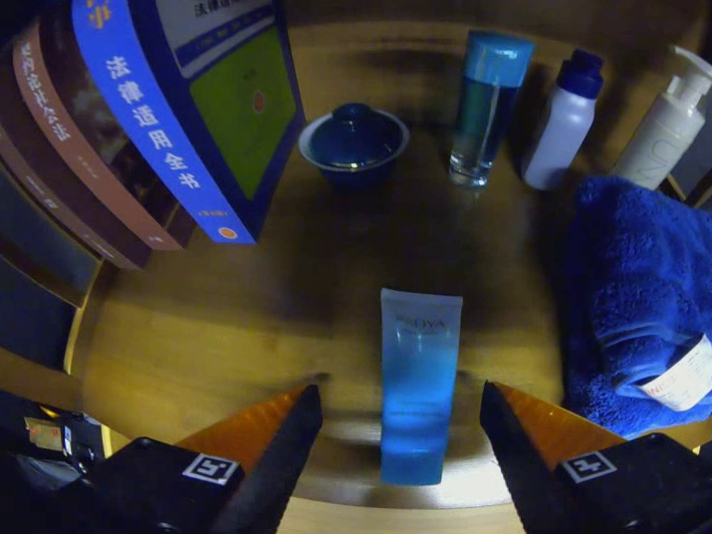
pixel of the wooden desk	(x=207, y=340)
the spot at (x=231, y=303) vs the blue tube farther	The spot at (x=231, y=303)
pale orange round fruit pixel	No pale orange round fruit in view
